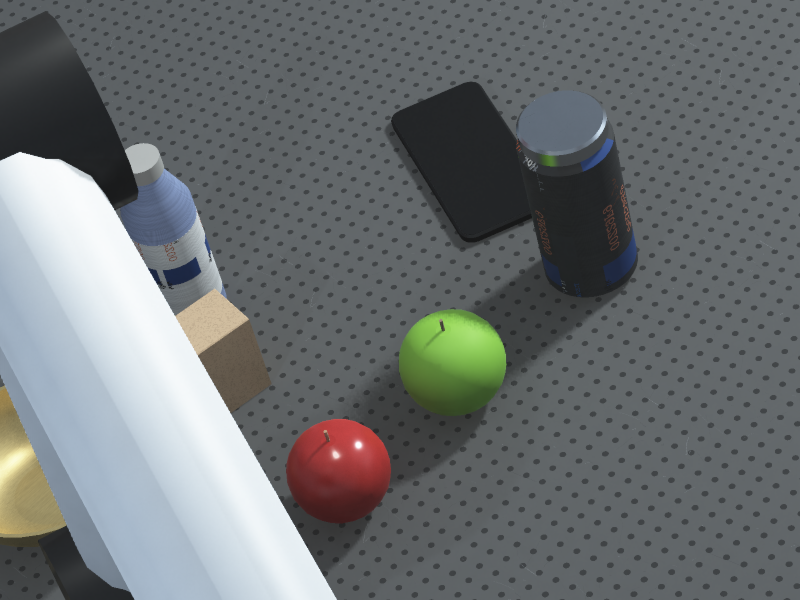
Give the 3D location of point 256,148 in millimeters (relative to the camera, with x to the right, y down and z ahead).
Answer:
(-112, -119, 2286)

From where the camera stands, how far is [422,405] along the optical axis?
6.696ft

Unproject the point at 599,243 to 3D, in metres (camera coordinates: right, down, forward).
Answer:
(0.141, -0.040, 2.067)

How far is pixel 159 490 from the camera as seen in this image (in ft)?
4.45

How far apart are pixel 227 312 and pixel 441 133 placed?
0.884ft

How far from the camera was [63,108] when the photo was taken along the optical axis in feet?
4.79

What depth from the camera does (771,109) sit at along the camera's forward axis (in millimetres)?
2205

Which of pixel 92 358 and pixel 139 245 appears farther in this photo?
pixel 139 245

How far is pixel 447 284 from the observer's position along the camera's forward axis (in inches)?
84.60

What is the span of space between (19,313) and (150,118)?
925 mm

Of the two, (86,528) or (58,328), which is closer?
(58,328)

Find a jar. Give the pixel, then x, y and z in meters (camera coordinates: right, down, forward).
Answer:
(576, 193), at (0.122, -0.074, 2.027)

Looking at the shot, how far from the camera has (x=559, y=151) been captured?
2.00 meters

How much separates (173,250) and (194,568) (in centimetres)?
78.8

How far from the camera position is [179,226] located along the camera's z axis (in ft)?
6.87

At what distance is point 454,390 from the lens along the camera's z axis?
6.618ft

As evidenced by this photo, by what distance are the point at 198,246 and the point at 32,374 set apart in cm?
71.2

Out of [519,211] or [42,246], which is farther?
[519,211]
